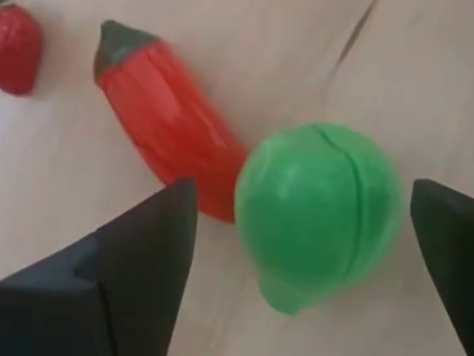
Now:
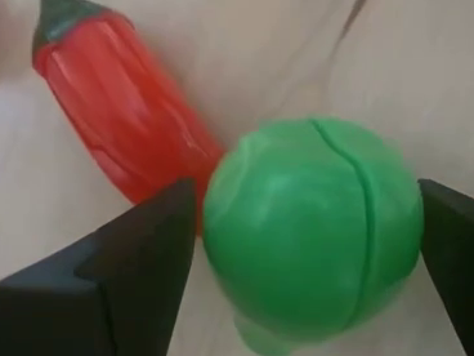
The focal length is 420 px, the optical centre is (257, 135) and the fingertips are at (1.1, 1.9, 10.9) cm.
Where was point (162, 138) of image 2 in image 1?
[197, 140]
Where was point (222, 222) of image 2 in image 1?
[247, 203]
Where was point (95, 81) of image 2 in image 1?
[144, 96]
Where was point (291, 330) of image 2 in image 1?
[300, 284]
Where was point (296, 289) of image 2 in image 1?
[306, 252]
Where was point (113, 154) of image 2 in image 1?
[157, 151]
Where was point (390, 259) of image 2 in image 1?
[375, 226]
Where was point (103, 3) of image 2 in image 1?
[152, 32]
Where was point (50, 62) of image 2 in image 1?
[110, 81]
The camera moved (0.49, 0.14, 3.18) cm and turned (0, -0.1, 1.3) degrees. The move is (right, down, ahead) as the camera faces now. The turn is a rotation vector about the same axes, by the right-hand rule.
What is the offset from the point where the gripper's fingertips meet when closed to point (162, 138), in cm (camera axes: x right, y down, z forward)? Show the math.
In image 1: (197, 140)
Lens distortion: small
With the camera's turn undone = (197, 140) rotated by (0, 0.1, -1.3) degrees = (198, 141)
Parallax in x = 198 - 162 = 36 px
Pixels from centre = 198 - 257 = -59 px
Depth = (focal length × move right - pixels from centre × move ahead) / parallax = (420 × 0.49 - (-59) × 3.18) / 36 = (205.8 - (-187.62)) / 36 = 393.42 / 36 = 10.9 cm
Right of the camera = (x - centre x) × depth / focal length = (162 - 257) × 10.9 / 420 = -2.5 cm
Down from the camera = (y - centre y) × depth / focal length = (138 - 135) × 10.9 / 420 = 0.1 cm
From the fingertips = (right, down, depth) - fingertips = (-2.5, 0.1, 10.9) - (1.1, 1.9, 10.9) = (-3.6, -1.8, 0.0) cm
Between the fingers? maybe
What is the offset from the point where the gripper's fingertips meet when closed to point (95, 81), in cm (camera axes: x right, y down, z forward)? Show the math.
In image 1: (144, 96)
Lens distortion: small
With the camera's turn undone = (144, 96) rotated by (0, 0.1, -1.3) degrees = (144, 99)
Parallax in x = 144 - 95 = 49 px
Pixels from centre = 144 - 257 = -113 px
Depth = (focal length × move right - pixels from centre × move ahead) / parallax = (420 × 0.49 - (-113) × 3.18) / 49 = (205.8 - (-359.34)) / 49 = 565.14 / 49 = 11.5 cm
Right of the camera = (x - centre x) × depth / focal length = (95 - 257) × 11.5 / 420 = -4.4 cm
Down from the camera = (y - centre y) × depth / focal length = (81 - 135) × 11.5 / 420 = -1.5 cm
From the fingertips = (right, down, depth) - fingertips = (-4.4, -1.5, 11.5) - (1.1, 1.9, 10.9) = (-5.5, -3.4, 0.6) cm
Between the fingers? no
